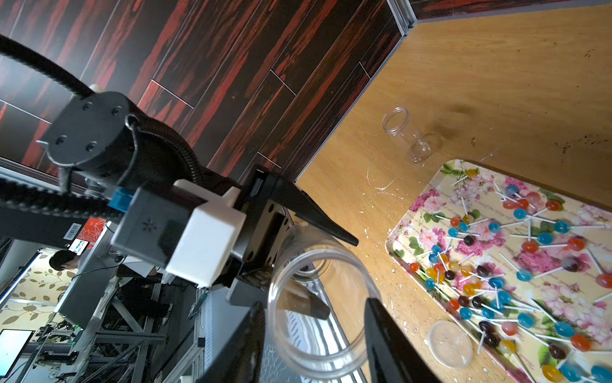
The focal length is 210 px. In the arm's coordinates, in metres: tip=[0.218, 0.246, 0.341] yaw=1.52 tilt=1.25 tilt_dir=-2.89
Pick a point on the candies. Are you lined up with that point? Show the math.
Candies: at (490, 281)
Spot straight below the gripper: (311, 311)
Error right in the picture ≈ 0.050 m
Error up in the picture ≈ 0.075 m
Picture right, in the arm's axes = (cos(yaw), sin(yaw)) = (cos(1.52), sin(1.52)) = (0.051, 0.999)
Picture up, in the arm's axes = (-sin(yaw), cos(yaw)) = (-0.999, 0.051)
Move = error right · picture right + error up · picture up = 0.050 · (0.051, 0.999) + 0.075 · (-0.999, 0.051) = (-0.072, 0.054) m
Goal = tip + move = (0.218, 0.246) + (-0.072, 0.054) = (0.146, 0.300) m
Distance to move = √((-0.072)² + 0.054²) = 0.090 m
Lined up (within 0.02 m)? 0.090 ≥ 0.02, so no
